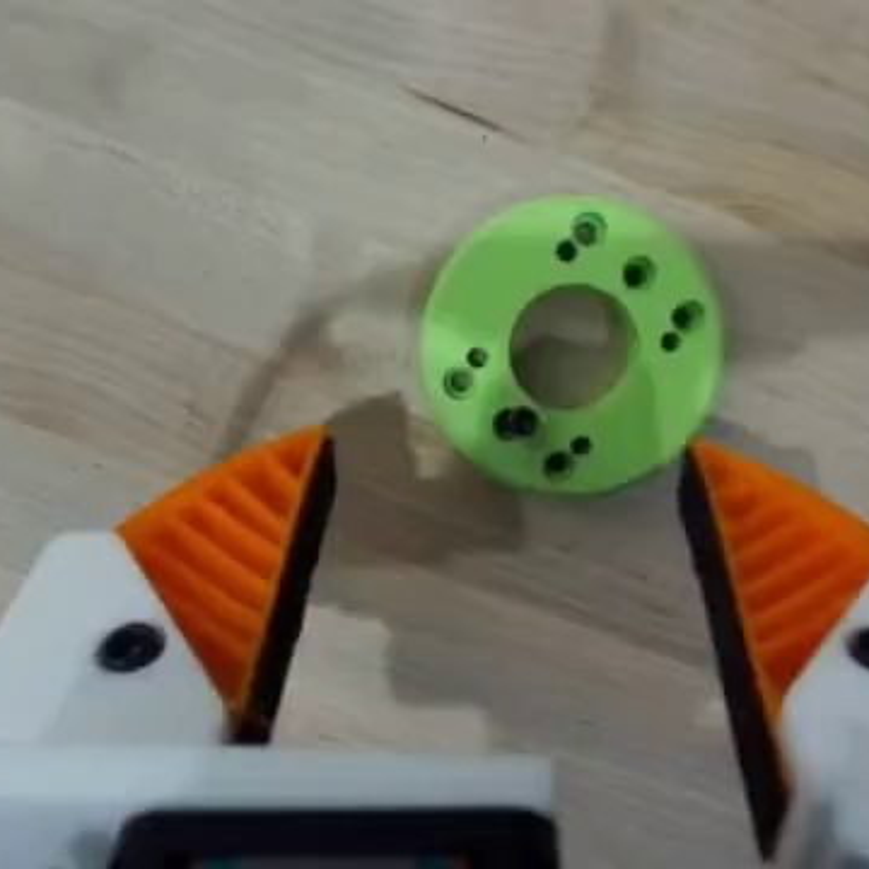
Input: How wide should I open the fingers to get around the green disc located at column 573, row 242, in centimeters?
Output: Maybe 8.6 cm.
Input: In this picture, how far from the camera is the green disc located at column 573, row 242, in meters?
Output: Roughly 0.254 m from the viewpoint.
